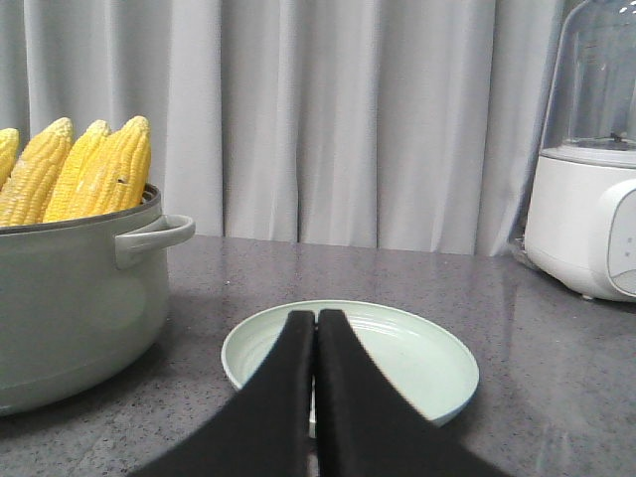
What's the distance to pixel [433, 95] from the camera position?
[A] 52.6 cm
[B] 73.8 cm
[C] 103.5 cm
B
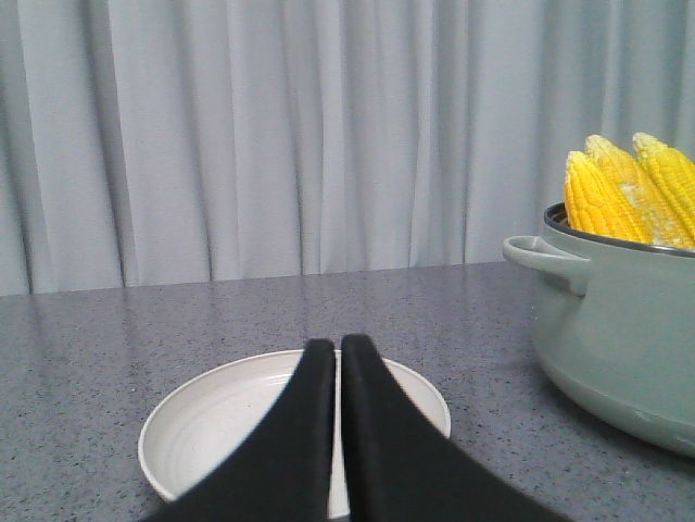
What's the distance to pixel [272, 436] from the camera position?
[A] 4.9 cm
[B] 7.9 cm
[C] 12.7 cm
B
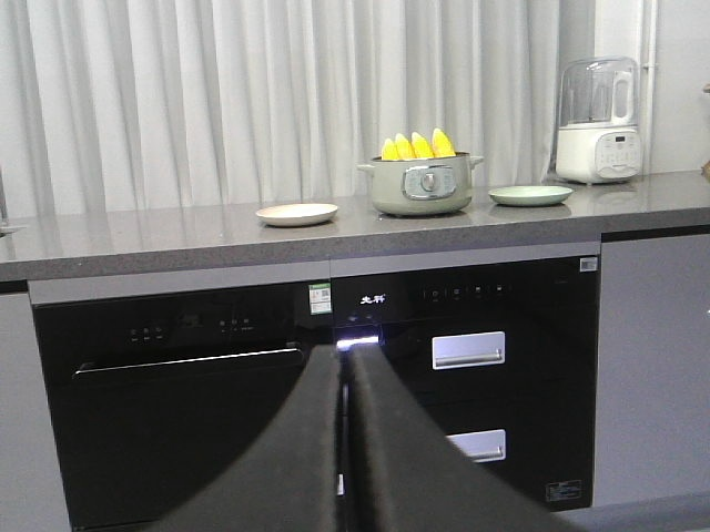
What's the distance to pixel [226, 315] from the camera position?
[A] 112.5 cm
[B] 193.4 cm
A
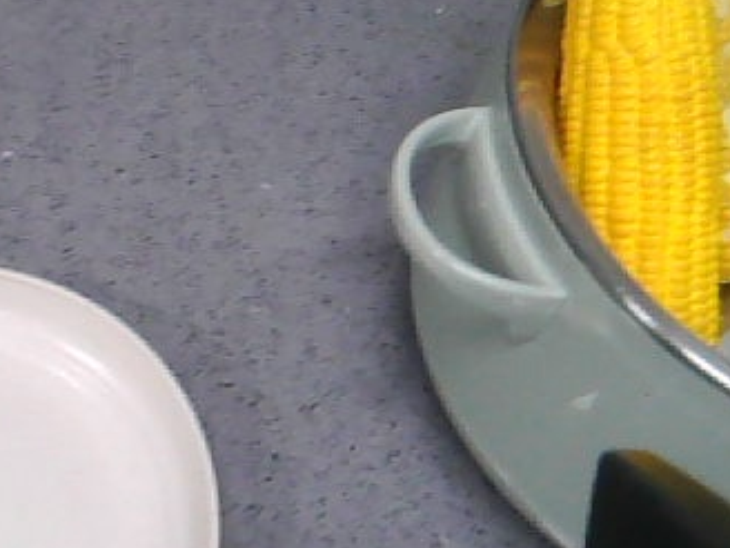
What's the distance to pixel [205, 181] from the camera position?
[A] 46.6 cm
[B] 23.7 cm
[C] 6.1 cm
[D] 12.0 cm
A
